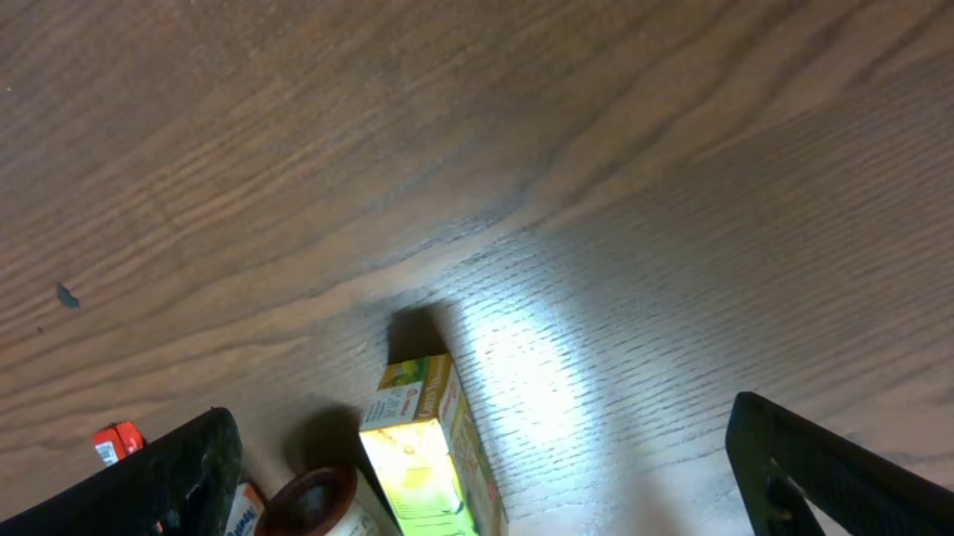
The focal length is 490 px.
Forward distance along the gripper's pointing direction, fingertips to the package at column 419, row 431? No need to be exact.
approx. 0.09 metres
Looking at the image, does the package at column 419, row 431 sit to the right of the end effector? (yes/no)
no
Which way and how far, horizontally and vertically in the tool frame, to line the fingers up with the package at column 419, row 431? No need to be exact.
left by 0.02 metres / down by 0.09 metres
